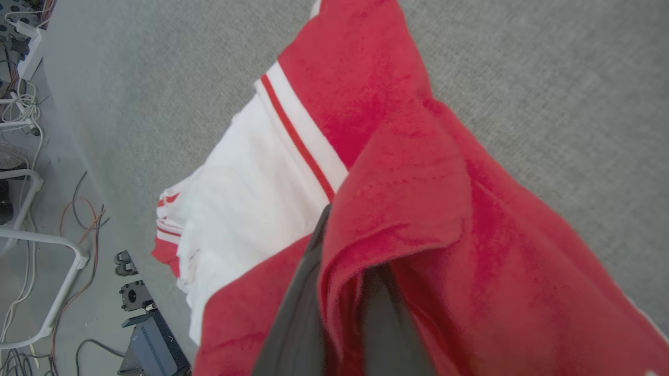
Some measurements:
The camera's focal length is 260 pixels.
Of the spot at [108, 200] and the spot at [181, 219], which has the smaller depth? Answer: The spot at [181, 219]
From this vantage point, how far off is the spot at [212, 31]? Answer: 16.5 centimeters
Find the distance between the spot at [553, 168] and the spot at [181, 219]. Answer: 17.8 centimeters
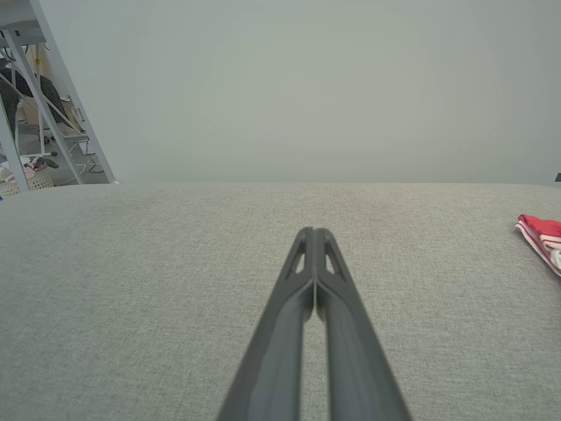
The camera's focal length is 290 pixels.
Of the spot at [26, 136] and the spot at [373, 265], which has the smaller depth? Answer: The spot at [373, 265]
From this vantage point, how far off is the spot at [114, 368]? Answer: 23.1 centimeters
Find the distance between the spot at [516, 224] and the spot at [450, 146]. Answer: 31.6 centimeters
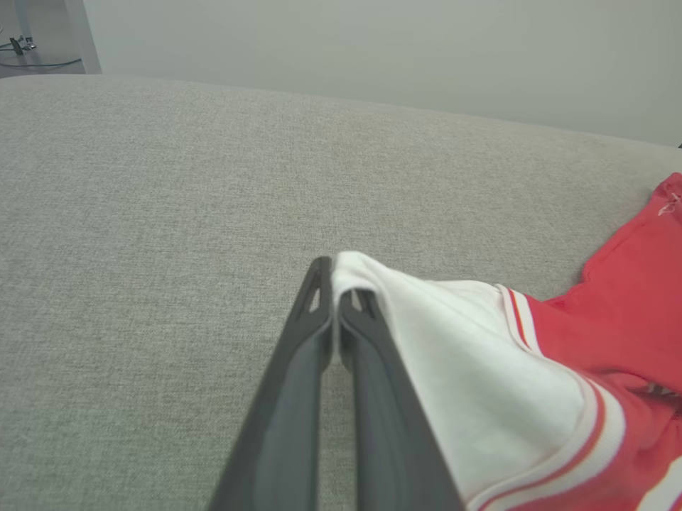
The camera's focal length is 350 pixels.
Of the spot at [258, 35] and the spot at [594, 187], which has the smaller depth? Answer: The spot at [594, 187]
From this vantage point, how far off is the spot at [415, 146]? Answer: 31.4 centimeters
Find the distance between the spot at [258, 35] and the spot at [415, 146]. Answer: 38.2 centimeters
